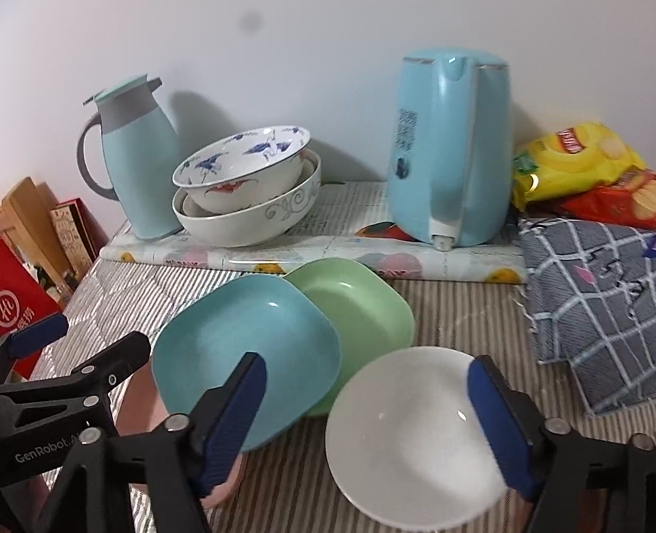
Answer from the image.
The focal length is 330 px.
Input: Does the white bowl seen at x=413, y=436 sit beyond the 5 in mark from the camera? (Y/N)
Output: Y
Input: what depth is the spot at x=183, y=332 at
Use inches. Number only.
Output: 10.5
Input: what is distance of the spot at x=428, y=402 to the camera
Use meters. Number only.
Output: 0.215
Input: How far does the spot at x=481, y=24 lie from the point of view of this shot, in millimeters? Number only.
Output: 285
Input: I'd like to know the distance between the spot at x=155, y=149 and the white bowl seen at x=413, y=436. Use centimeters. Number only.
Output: 46.1
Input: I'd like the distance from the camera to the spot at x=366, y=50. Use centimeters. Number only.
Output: 34.9
